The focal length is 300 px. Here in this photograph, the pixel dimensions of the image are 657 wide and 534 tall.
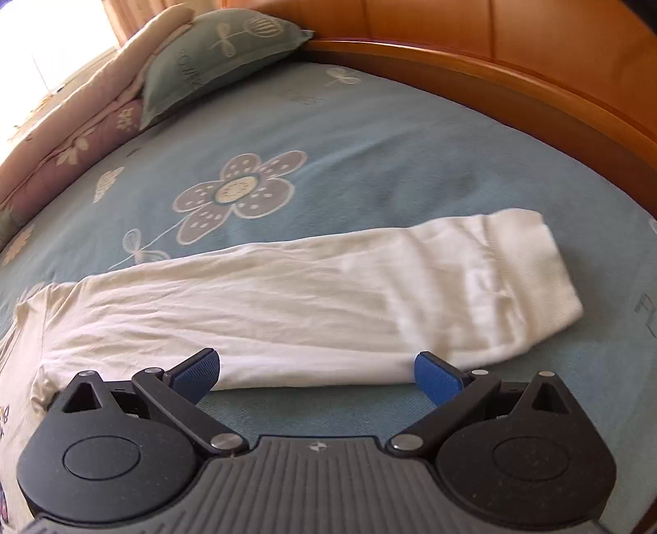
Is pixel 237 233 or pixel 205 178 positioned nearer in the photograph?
pixel 237 233

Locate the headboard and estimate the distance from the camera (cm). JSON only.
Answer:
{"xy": [513, 82], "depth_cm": 22.9}

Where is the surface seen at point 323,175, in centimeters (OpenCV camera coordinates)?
(0.5, -10.0, 27.4)

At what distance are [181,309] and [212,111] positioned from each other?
49.3 centimetres

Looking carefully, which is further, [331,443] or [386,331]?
[386,331]

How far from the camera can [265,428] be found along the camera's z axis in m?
0.150

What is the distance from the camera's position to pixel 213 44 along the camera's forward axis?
1.656 ft

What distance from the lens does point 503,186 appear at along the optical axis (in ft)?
0.695

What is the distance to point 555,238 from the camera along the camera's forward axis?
6.63 inches

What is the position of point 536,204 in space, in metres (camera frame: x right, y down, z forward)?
(0.173, -0.061, 0.191)

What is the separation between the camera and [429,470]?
4.7cm

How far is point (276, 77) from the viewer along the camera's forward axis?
0.565 metres

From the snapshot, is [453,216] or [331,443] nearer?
[331,443]

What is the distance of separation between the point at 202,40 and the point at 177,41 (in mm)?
92

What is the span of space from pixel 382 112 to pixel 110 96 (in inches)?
29.19

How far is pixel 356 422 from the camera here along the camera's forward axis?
0.462 ft

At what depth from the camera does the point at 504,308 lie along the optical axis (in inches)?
5.51

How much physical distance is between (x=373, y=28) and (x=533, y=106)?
32.2 cm
